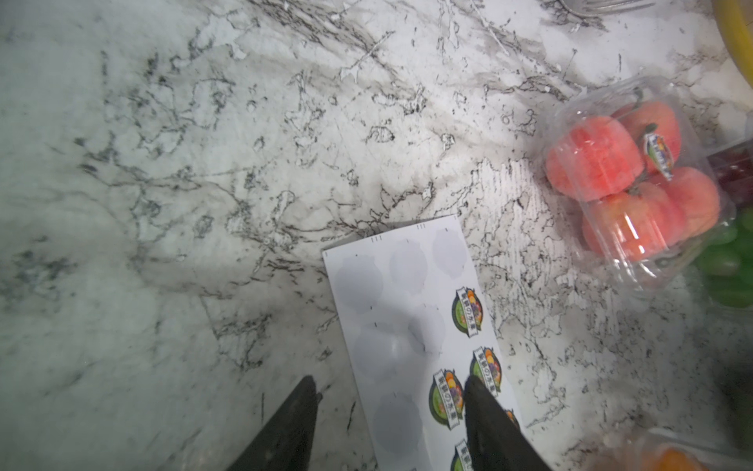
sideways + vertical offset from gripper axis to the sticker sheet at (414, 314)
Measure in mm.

Right 14 mm, then up 4 mm.

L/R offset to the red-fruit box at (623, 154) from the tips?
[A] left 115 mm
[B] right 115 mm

B

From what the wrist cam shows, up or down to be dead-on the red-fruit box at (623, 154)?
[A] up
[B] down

A

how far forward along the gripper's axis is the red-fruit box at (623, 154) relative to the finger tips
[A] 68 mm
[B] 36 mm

A

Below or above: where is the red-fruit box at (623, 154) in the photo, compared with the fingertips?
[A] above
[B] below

A

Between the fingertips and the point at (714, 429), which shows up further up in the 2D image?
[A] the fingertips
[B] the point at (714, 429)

A

